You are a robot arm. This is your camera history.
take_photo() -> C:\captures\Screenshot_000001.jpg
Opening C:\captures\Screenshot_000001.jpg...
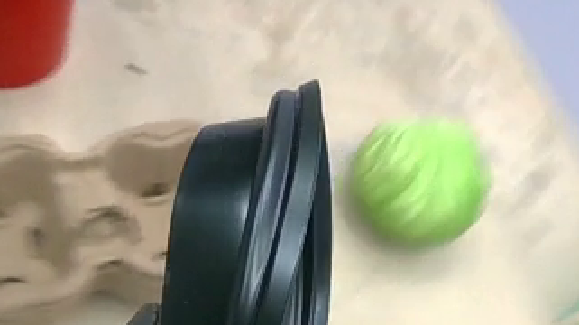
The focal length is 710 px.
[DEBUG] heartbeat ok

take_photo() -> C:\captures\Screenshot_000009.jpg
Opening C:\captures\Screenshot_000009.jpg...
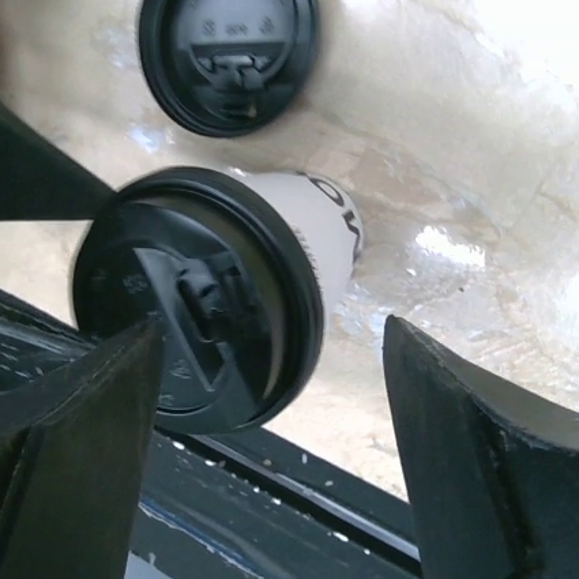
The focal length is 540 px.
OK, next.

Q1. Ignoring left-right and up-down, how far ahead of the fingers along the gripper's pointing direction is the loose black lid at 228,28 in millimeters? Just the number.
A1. 164

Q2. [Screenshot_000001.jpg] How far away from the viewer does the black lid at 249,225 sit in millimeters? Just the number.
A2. 112

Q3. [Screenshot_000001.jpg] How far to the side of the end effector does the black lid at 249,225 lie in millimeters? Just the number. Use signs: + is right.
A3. 7

